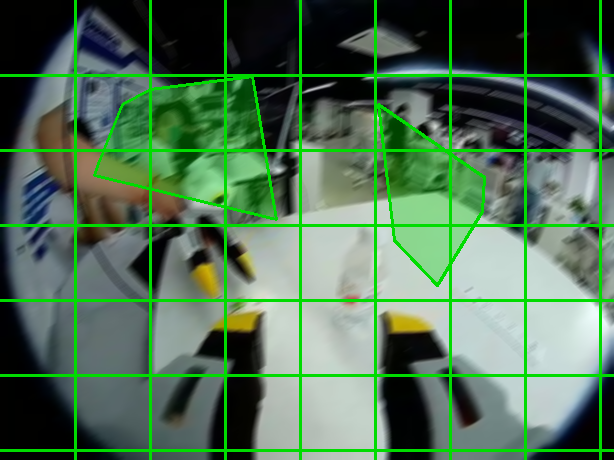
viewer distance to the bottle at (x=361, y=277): 0.23 meters
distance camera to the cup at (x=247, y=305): 0.25 meters
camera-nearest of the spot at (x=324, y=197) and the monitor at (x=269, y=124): the monitor at (x=269, y=124)
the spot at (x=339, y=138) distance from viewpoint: 5.03 meters
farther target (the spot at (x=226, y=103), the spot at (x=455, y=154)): the spot at (x=226, y=103)
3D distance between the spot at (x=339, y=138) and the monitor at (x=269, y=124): 4.89 meters
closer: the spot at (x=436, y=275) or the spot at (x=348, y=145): the spot at (x=436, y=275)
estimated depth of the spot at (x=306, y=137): 5.11 meters
